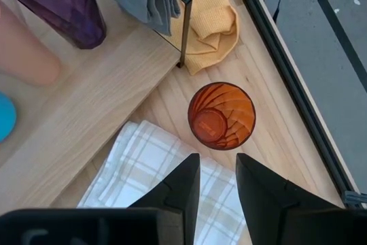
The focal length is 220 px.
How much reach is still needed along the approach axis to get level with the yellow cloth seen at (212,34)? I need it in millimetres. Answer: 332
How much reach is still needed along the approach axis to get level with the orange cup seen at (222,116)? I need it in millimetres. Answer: 277
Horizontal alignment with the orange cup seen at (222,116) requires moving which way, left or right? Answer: right
